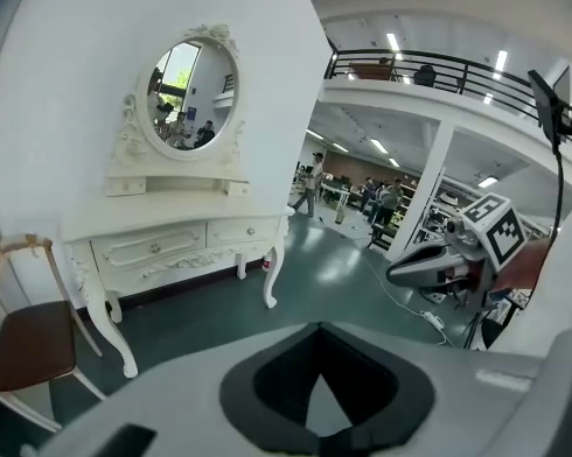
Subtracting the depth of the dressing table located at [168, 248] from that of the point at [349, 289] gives 127.2 cm.
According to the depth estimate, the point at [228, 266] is 149.6 cm from the camera.
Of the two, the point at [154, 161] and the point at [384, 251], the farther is the point at [384, 251].
